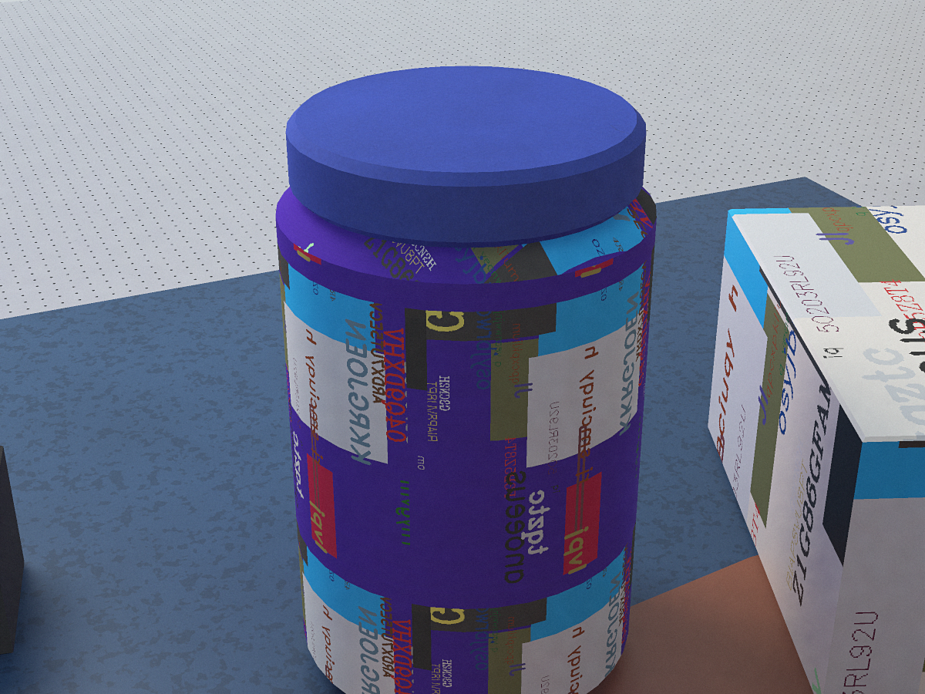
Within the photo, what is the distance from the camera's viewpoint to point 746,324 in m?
0.379

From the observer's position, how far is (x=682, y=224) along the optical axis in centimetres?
58.2

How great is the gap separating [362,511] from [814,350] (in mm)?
113

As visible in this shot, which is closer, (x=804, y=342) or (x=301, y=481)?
(x=301, y=481)

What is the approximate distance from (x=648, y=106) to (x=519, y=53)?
56.4cm

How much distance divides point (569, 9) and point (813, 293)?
4.034 metres

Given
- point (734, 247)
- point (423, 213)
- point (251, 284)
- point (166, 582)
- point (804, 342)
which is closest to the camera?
point (423, 213)

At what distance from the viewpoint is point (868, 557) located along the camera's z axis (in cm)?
29.7

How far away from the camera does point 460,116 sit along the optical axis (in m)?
0.279

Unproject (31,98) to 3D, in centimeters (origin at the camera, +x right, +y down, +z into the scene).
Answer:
(-108.0, -62.3, 343.5)

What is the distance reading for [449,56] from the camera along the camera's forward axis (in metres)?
3.768

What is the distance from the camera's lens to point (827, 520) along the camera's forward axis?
1.013ft

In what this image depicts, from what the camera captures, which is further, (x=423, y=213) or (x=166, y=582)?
(x=166, y=582)

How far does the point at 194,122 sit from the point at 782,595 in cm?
306.3

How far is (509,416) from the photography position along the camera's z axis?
0.269 meters

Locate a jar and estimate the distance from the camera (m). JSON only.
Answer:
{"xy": [465, 376], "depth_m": 0.264}

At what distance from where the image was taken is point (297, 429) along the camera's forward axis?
0.976 feet

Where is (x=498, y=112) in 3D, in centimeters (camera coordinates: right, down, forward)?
(0.7, -4.8, 28.2)
